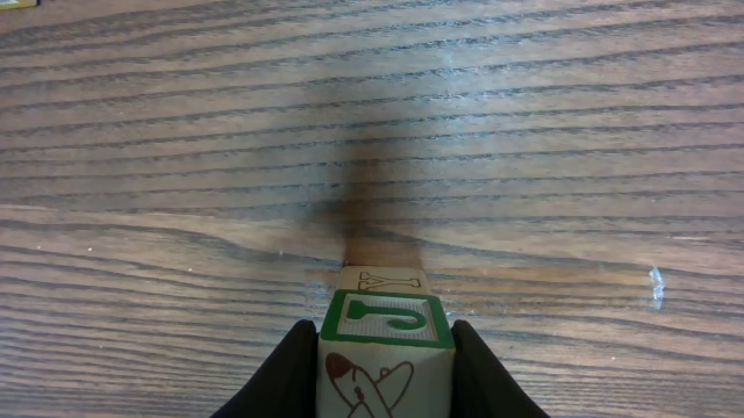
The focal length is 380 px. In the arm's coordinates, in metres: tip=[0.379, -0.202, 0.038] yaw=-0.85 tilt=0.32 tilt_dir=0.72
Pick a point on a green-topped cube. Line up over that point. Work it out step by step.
Green-topped cube: at (384, 322)
Spot straight below the gripper: (369, 343)
Error right in the image ≈ 0.002 m
Error up in the image ≈ 0.007 m
Image right, in the arm's axes = (cos(yaw), sin(yaw)) = (cos(-0.85), sin(-0.85)) = (0.660, -0.751)
Image up, in the arm's axes = (-sin(yaw), cos(yaw)) = (0.751, 0.660)
Move = error right × image right + error up × image up = 0.002 × (0.660, -0.751) + 0.007 × (0.751, 0.660) = (0.007, 0.003) m
Target = tip + move = (0.379, -0.202) + (0.007, 0.003) = (0.386, -0.199) m
Length of the move = √(0.007² + 0.003²) = 0.008 m
Lined up to begin with (within 0.02 m)? 0.008 < 0.02, so yes
